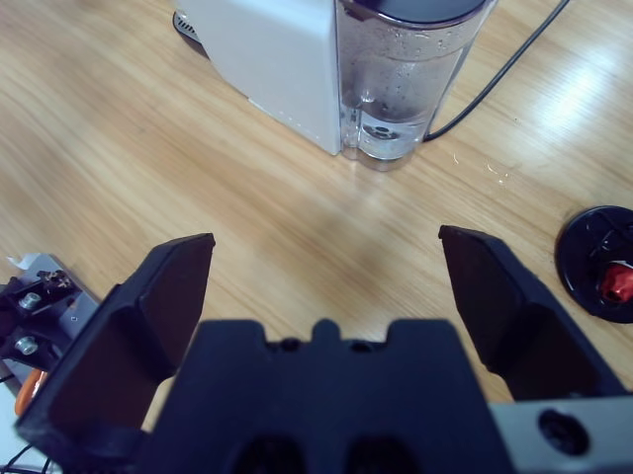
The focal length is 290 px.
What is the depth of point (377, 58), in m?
0.17
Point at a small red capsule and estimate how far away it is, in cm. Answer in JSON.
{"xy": [619, 281], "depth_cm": 23.4}
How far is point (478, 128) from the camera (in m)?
0.31
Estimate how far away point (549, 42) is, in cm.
32.4
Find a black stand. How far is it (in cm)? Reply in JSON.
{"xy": [589, 257], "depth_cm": 26.6}
